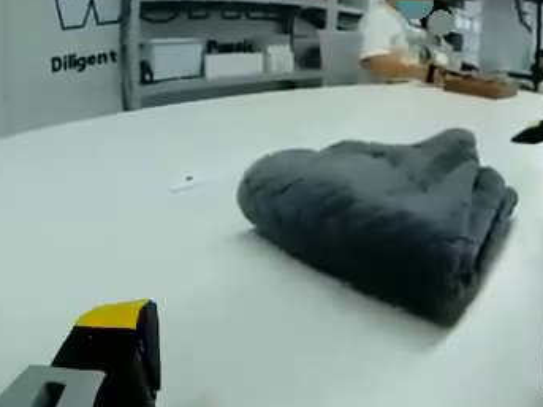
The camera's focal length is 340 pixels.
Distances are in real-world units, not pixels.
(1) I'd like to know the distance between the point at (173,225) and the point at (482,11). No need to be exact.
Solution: 591 cm
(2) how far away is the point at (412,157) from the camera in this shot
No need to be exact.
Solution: 29 cm
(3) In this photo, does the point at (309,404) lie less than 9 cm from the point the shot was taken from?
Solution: no
